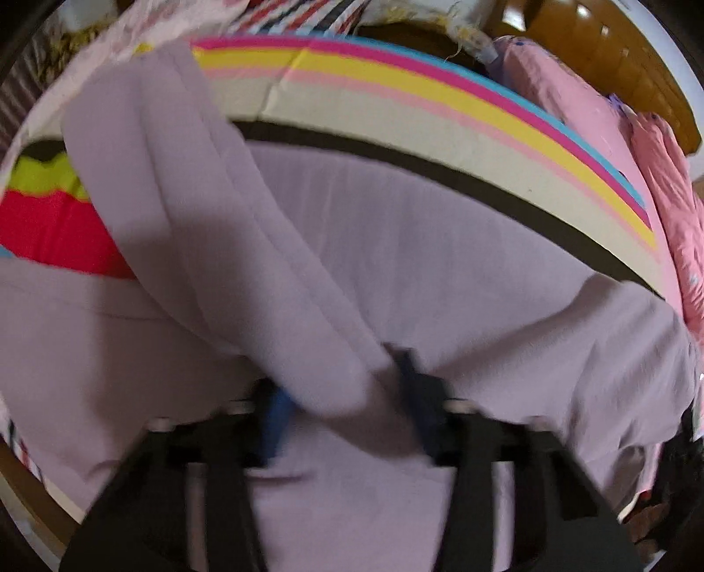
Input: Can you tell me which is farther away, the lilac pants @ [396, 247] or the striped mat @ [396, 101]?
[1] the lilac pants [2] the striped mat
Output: 2
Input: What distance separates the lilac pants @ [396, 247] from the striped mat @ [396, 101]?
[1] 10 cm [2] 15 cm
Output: 2
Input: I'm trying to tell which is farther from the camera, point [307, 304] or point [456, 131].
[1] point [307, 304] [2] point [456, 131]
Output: 2
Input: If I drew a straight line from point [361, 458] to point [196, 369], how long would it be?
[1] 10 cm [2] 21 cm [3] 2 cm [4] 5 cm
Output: 1
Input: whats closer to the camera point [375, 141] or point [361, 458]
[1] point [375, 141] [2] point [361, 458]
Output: 2
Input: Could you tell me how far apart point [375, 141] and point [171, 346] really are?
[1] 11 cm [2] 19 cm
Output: 2
